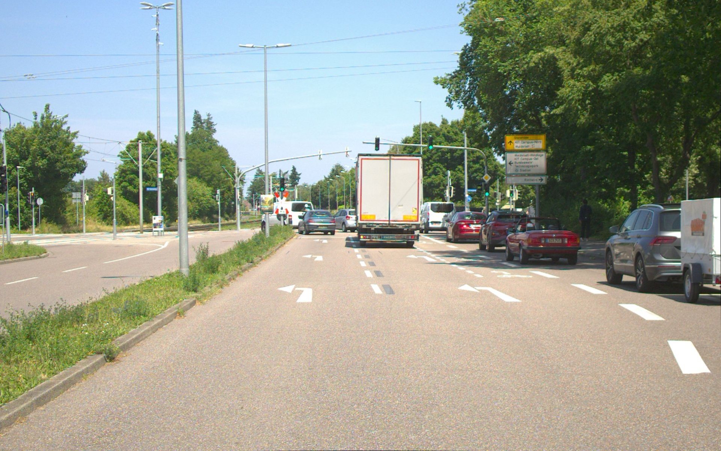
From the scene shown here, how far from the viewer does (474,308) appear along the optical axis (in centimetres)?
1967

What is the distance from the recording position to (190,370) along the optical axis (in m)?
12.2

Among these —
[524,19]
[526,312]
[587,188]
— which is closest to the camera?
[526,312]

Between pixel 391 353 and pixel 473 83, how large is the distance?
5580 cm

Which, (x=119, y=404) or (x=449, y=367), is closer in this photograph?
(x=119, y=404)

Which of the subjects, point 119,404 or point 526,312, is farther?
point 526,312

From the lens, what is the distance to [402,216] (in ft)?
168

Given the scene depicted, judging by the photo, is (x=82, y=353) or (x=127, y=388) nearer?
(x=127, y=388)

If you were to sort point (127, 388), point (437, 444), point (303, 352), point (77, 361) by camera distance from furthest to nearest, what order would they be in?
point (303, 352), point (77, 361), point (127, 388), point (437, 444)

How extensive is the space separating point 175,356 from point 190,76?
43.2ft

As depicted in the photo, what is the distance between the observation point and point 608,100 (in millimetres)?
53581

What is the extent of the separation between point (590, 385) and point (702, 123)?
40277 millimetres

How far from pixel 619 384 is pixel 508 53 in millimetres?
53430

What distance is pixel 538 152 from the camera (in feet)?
234

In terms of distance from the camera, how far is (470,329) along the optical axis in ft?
53.3

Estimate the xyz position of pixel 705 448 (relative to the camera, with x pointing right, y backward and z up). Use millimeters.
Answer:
(2218, -8212, -1443)

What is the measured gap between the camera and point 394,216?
2012 inches

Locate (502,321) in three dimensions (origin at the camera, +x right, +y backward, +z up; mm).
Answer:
(1956, -17415, -1347)

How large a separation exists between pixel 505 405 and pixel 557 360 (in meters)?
2.92

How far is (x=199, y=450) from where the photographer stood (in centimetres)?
804

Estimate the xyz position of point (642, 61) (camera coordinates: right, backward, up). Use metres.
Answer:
(11.21, -50.72, 6.22)

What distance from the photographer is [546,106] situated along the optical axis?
69147mm

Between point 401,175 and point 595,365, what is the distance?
127 feet
